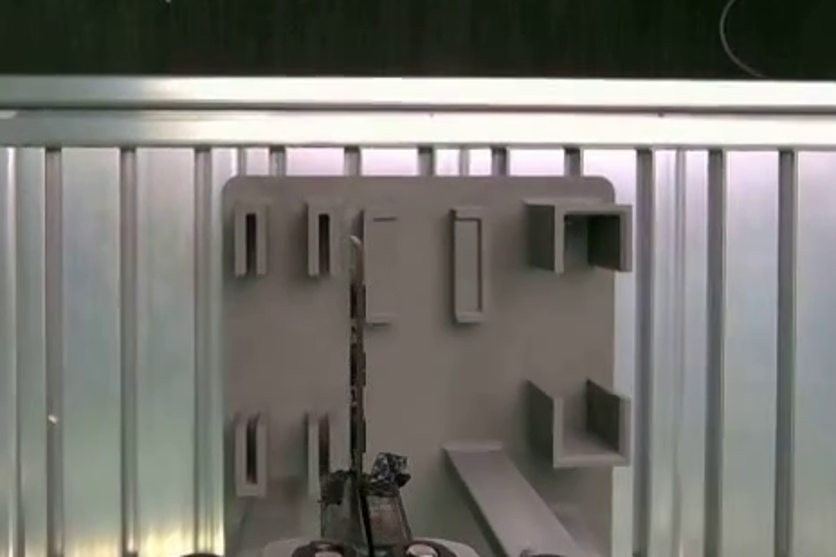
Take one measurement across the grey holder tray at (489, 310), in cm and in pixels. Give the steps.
Actual size ~ 20.3 cm
Opposite edges: (227, 371), (611, 371)
Size in pixels = 611 - 227 = 384 px
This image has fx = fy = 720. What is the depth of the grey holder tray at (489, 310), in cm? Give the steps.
Depth = focal length * actual size / size in pixels = 720 * 20.3 / 384 = 38.1 cm
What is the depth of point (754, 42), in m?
1.20
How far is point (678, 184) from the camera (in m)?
0.39
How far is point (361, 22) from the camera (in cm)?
117.9
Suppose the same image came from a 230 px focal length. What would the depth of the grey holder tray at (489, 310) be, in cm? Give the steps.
Depth = focal length * actual size / size in pixels = 230 * 20.3 / 384 = 12.2 cm
